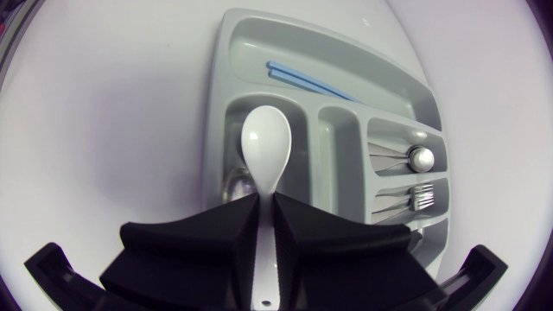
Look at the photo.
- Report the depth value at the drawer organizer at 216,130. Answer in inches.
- Depth: 4.7 in.
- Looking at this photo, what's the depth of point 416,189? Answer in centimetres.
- Estimated at 22.8 cm.
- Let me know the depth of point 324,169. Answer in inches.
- 6.7 in, roughly.
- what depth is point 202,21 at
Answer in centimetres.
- I'd estimate 16.5 cm.
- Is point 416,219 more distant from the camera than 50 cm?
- No.
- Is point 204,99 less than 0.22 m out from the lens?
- Yes.
